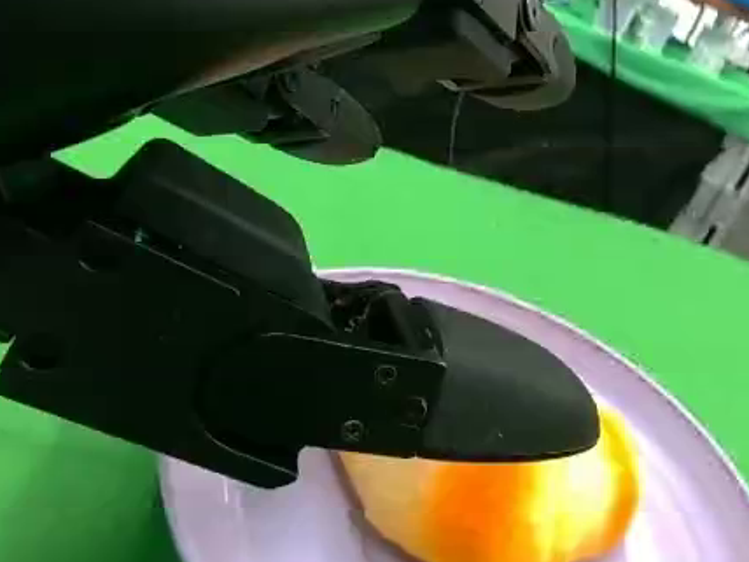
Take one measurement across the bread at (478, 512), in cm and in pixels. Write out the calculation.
True size: about 8.1 cm
Opposite edges: (379, 530), (638, 485)
Apparent size = sqrt((638 - 379)^2 + (530 - 485)^2) = 263 px
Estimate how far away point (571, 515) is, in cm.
19.4
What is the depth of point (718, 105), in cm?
92.9
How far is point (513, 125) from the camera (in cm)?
95.9
